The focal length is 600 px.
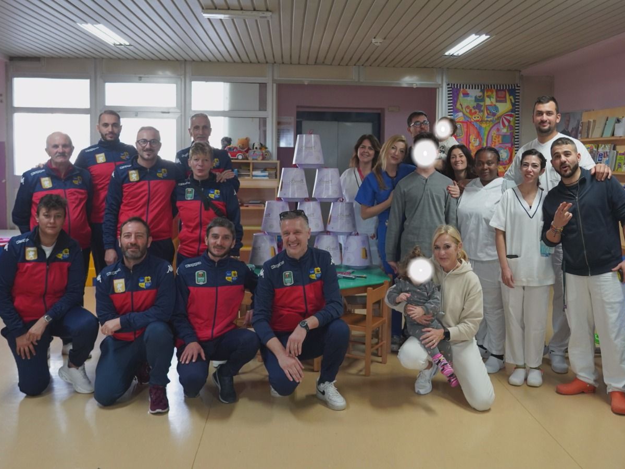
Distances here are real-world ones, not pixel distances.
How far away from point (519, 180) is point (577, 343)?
1162 mm

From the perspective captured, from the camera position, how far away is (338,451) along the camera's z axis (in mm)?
3048

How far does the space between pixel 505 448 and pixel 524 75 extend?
7.47 meters

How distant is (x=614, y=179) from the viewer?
362 cm

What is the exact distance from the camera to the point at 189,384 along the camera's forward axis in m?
3.55

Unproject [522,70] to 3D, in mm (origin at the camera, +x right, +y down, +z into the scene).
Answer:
(3204, -2505, 9028)

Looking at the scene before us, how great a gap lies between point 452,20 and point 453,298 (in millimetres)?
3670

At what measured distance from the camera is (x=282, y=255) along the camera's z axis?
3.73 metres

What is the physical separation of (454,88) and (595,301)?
242 inches

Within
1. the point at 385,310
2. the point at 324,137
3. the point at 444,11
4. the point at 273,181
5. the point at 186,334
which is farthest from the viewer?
the point at 324,137

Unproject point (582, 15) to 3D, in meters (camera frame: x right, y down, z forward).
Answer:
(2.65, -2.15, 5.79)

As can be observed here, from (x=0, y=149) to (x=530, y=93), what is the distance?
800 cm

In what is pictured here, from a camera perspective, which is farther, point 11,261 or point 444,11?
point 444,11

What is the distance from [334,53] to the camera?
8.03 m

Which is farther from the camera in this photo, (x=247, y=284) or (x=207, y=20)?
(x=207, y=20)

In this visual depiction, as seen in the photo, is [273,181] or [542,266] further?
[273,181]

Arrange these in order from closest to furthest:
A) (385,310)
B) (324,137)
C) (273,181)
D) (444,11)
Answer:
(385,310)
(444,11)
(273,181)
(324,137)

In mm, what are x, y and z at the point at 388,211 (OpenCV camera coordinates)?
(580, -172, 4524)

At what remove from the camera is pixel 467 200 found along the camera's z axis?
4181mm

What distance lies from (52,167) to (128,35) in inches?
134

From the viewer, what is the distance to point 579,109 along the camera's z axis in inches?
328

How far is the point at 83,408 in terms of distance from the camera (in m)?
3.56

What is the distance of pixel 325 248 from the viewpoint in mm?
4612
